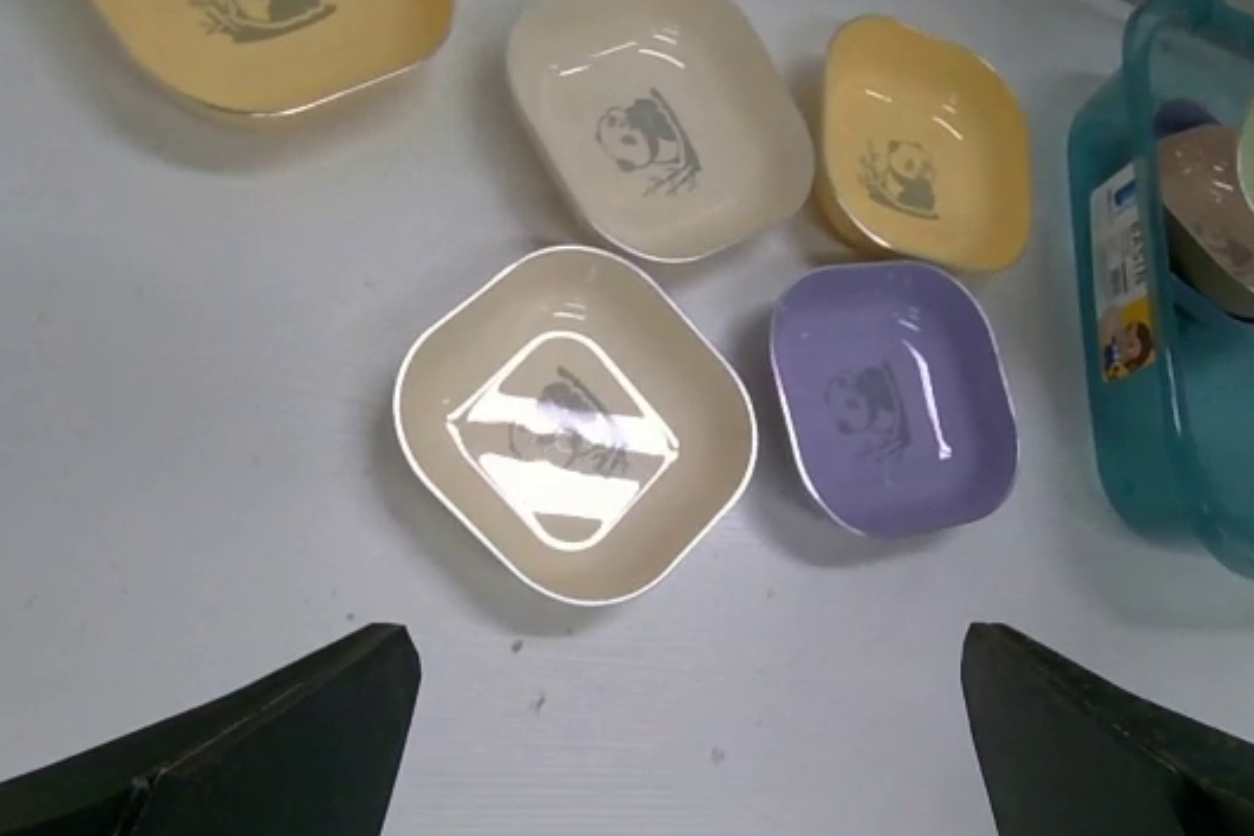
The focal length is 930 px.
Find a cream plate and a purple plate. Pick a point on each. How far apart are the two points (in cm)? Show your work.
Cream plate: at (569, 415), depth ≈ 43.3 cm
Purple plate: at (886, 356), depth ≈ 51.7 cm
Difference across the image ≈ 16.9 cm
Depth difference = 51.7 − 43.3 = 8.4 cm
Straight-line distance = √(difference across the image² + depth difference²) = √(16.9² + 8.4²) = 18.9 cm
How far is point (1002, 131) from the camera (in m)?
0.555
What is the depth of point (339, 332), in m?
0.395
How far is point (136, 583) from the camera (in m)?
0.349
